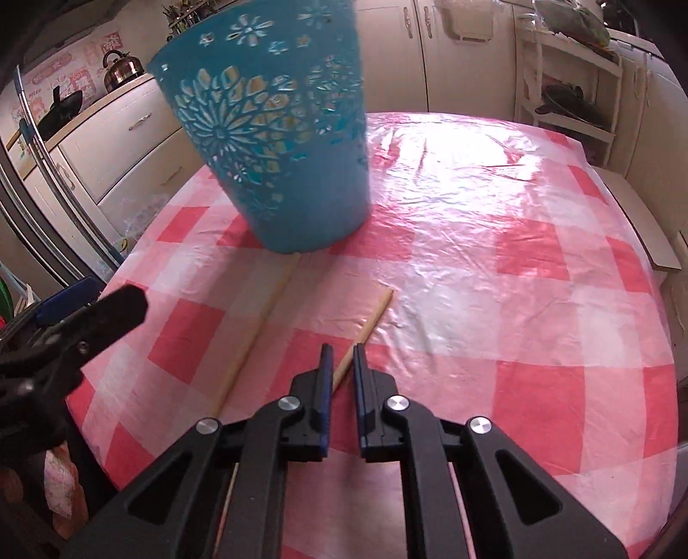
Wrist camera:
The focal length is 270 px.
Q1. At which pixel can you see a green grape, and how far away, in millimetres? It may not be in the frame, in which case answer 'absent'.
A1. absent

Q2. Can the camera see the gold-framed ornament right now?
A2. no

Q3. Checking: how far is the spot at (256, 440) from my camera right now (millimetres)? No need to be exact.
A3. roughly 60 millimeters

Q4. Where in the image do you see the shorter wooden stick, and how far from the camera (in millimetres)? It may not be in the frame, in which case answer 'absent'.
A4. (372, 316), 143 millimeters

